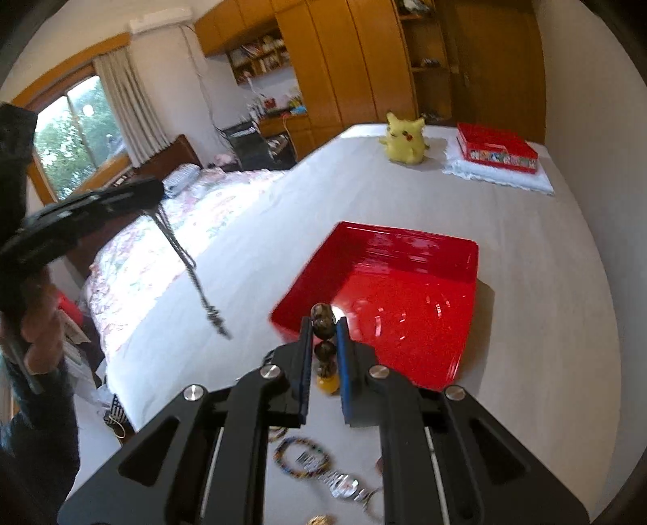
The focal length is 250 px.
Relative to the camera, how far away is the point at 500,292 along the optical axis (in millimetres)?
324

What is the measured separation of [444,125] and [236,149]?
2107 millimetres

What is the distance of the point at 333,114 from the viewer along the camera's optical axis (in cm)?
210.1

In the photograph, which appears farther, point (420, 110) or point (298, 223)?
point (420, 110)

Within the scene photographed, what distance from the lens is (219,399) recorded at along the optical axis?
2.51 inches

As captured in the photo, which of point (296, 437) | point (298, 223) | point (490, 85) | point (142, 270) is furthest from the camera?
point (490, 85)

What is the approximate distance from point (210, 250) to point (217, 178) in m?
1.84

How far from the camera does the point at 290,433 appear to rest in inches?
10.27

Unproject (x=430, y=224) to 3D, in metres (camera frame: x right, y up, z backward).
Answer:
(0.219, 0.083, -0.477)

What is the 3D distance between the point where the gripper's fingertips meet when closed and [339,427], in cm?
20.8

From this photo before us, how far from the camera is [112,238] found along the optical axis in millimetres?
1650

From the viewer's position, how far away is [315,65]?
1758 millimetres

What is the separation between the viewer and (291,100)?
2.67 m

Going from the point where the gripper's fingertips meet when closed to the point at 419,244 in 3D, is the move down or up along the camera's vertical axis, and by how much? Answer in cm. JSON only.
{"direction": "up", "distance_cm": 7.0}

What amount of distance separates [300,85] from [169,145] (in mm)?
1516

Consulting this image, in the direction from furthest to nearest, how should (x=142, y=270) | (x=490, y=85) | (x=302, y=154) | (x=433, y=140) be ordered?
(x=302, y=154) → (x=490, y=85) → (x=142, y=270) → (x=433, y=140)

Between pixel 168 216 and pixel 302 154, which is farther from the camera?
pixel 302 154

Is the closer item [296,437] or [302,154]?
[296,437]

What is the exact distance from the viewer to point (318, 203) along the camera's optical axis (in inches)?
25.12

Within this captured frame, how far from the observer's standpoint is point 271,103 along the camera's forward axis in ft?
9.22

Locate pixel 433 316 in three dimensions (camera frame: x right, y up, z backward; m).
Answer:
(0.161, -0.076, -0.336)

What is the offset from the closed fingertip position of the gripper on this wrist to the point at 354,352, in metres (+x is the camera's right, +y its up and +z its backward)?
(0.010, 0.004, 0.042)

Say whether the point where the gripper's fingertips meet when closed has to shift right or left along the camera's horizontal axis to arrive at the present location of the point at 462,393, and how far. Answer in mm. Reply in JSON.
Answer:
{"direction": "right", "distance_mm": 39}

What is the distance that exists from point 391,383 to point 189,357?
1.419ft

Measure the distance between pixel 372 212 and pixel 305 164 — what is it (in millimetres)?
456

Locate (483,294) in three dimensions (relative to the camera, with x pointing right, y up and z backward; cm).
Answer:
(25.1, -4.6, -33.2)

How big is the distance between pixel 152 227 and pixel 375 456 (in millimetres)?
2157
